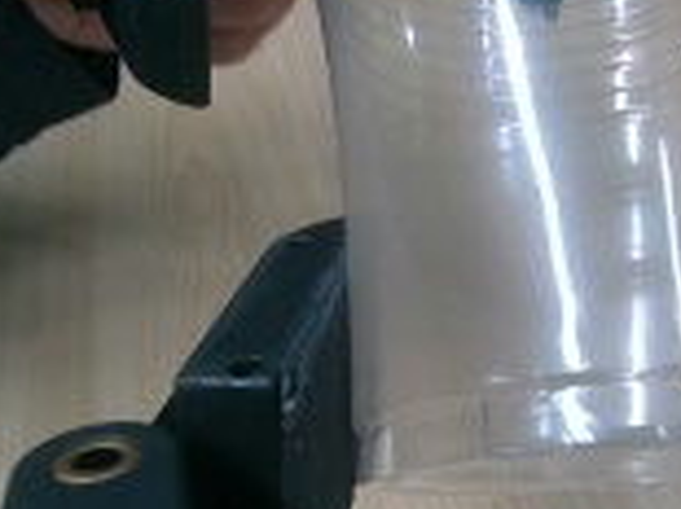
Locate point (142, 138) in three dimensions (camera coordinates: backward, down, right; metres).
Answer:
(-0.465, -0.054, -0.089)

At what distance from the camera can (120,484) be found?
0.224 feet

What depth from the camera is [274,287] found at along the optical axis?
0.089 m

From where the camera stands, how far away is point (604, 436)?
7.3cm

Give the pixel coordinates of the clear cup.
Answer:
(577,98)

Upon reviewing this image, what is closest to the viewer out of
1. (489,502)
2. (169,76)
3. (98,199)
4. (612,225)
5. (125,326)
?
(612,225)

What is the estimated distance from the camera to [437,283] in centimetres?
8.0

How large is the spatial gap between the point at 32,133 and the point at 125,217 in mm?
105

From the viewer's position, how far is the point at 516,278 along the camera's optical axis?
0.076 m

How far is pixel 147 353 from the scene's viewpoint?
366 millimetres

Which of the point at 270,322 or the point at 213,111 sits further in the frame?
the point at 213,111

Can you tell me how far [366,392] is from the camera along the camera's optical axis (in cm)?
8.6

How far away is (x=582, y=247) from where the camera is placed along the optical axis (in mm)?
75

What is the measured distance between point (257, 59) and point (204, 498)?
43.6 centimetres

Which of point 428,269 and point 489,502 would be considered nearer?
point 428,269

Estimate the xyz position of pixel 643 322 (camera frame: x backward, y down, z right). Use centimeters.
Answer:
(-7.3, 0.5, 2.4)
